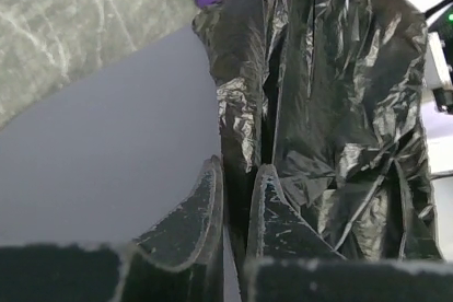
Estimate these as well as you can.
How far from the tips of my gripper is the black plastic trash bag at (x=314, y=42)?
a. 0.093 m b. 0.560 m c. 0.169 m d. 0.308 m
a
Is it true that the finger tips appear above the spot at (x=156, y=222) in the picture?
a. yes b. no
a
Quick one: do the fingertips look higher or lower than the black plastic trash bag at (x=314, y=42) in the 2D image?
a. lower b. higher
a
